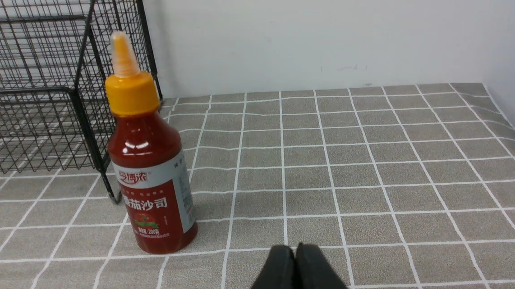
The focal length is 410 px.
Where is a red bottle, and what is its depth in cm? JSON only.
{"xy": [144, 145], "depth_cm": 27.5}
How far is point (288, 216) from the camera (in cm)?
37.8
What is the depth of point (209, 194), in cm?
40.8
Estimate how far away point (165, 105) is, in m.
0.57
